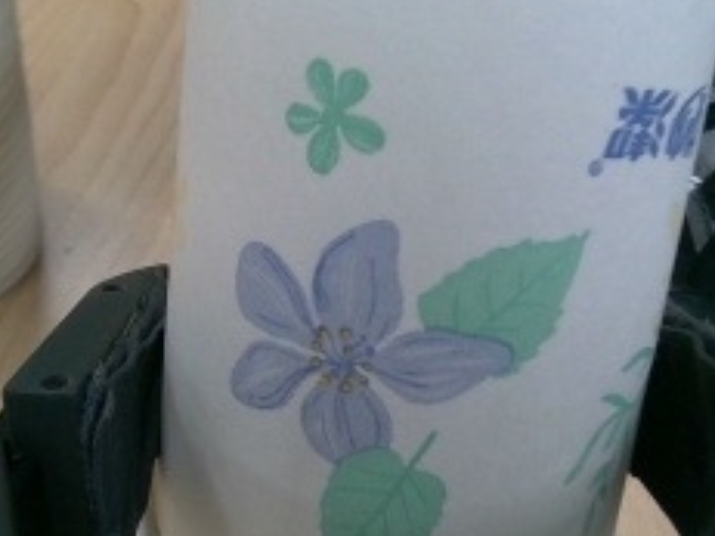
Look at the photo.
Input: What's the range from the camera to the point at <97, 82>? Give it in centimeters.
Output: Looks like 26.4cm.
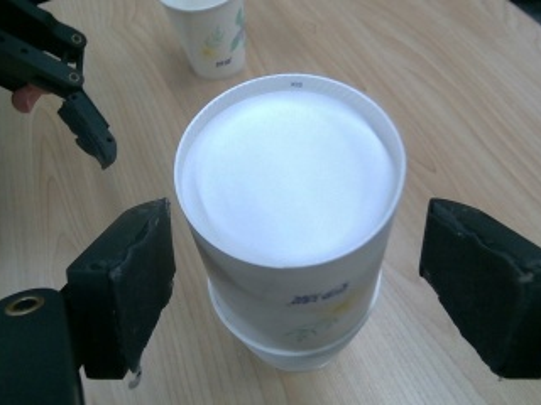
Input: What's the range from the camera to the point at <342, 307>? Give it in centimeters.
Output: Looks like 11.2cm.
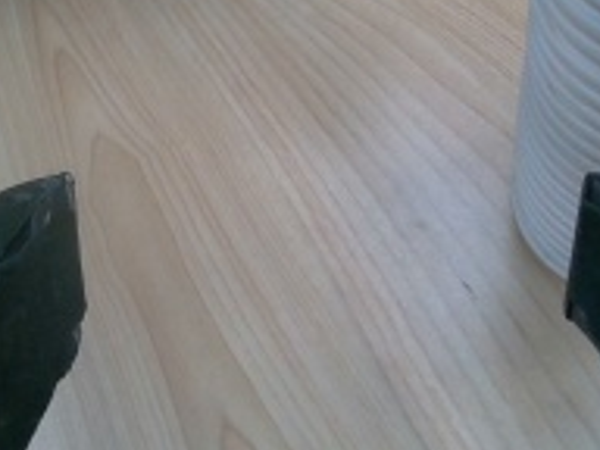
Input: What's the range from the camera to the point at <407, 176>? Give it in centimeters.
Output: Looks like 22.6cm.
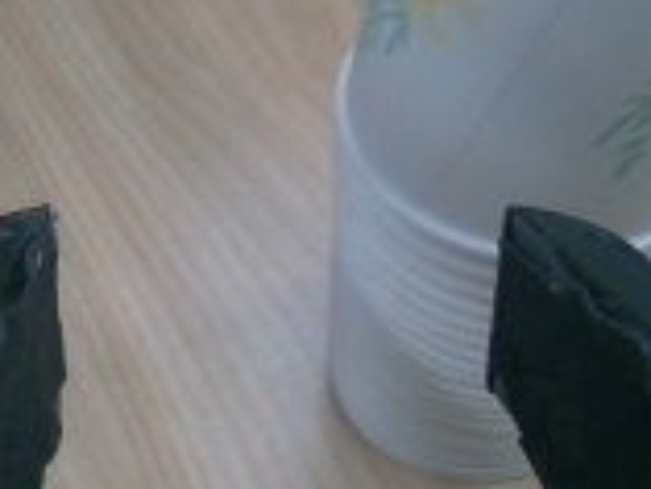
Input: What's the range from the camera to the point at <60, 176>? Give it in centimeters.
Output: Looks like 29.4cm.
